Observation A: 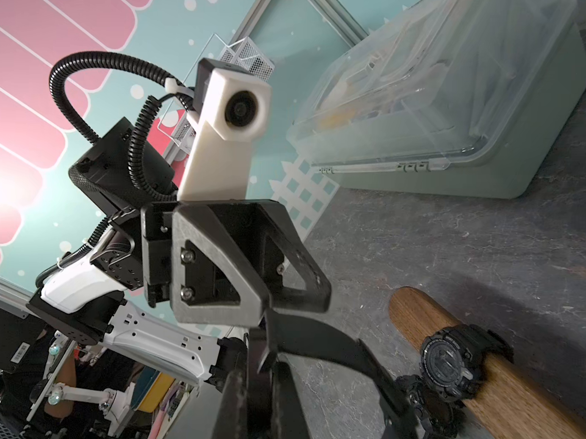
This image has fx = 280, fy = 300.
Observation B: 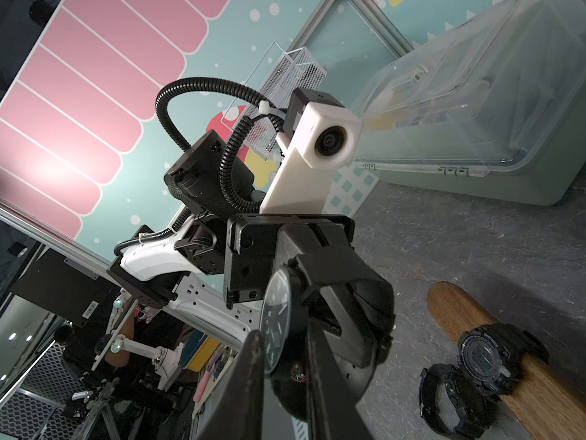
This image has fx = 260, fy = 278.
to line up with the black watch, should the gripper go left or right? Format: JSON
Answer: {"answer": "right"}
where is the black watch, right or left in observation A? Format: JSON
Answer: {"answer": "right"}
